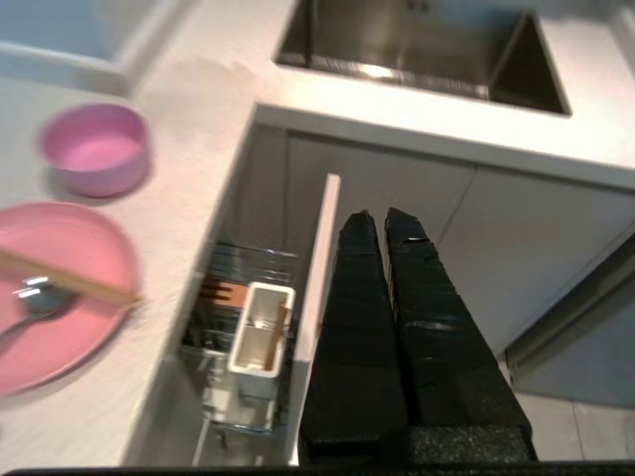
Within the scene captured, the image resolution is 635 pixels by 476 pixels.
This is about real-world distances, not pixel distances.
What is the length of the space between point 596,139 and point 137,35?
2.357ft

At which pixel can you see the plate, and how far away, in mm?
(67,344), 385 mm

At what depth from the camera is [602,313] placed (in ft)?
2.816

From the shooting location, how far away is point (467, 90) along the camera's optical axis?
1.063m

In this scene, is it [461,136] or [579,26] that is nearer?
[461,136]

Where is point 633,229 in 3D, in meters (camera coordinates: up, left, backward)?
(0.017, -0.579, -0.759)

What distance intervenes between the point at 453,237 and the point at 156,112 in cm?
57.4

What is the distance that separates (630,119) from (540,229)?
0.231 m

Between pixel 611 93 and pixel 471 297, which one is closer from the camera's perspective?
pixel 611 93

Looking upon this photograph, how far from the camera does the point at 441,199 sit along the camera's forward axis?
77.1cm

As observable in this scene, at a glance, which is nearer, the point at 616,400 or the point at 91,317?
the point at 91,317

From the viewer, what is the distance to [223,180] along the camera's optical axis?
20.99 inches

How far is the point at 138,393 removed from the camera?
1.242 ft

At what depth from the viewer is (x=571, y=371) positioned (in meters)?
1.086

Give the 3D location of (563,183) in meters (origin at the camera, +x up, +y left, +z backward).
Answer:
(0.092, -0.412, -0.704)

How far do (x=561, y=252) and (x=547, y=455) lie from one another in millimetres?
663

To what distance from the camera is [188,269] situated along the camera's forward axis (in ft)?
1.501

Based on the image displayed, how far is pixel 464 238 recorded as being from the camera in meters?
0.847
